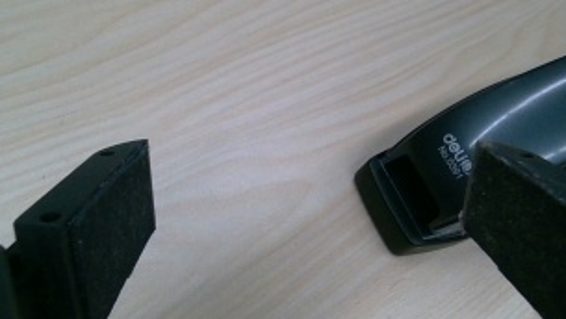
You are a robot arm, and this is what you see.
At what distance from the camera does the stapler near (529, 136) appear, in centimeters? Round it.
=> 16cm
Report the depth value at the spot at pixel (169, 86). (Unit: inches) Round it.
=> 8in
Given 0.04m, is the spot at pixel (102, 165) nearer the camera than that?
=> no
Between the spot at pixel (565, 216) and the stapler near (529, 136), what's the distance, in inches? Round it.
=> 4in
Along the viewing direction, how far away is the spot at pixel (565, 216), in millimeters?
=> 74mm
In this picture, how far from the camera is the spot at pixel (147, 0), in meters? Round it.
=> 0.23m
